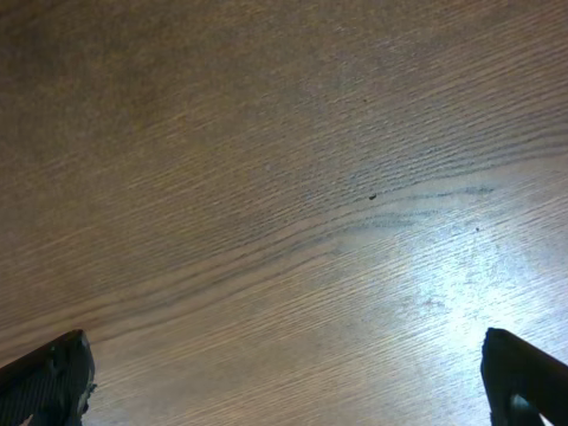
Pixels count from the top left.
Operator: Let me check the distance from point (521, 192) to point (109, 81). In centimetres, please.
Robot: Just about 23.3 cm.
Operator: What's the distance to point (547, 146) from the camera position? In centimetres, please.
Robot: It's about 21.8 cm away.
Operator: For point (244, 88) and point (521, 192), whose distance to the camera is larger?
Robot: Point (521, 192) lies farther out.
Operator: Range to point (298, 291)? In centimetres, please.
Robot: Close to 22.8 cm.
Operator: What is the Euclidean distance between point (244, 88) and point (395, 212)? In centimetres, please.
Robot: Approximately 10.8 cm.
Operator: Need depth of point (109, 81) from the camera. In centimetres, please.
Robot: 18.5 cm.
